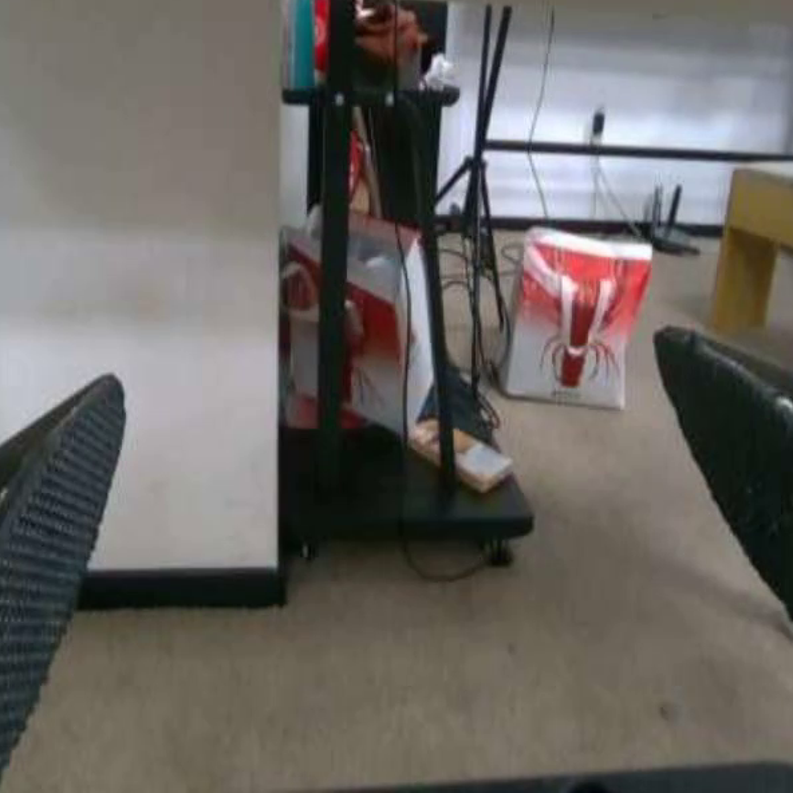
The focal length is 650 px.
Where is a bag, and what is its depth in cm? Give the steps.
Location: (579, 292)
Opposite edges: (511, 306), (631, 329)
Span in the image = √((631 − 511)² + (329 − 306)²) = 122 px
Real span ≈ 27.3 cm
Depth = focal length × real span ÷ span in the image = 650 × 27.3 ÷ 122 = 145.5 cm
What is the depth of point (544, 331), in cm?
153.1
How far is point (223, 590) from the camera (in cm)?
95.7
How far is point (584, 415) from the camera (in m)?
1.534
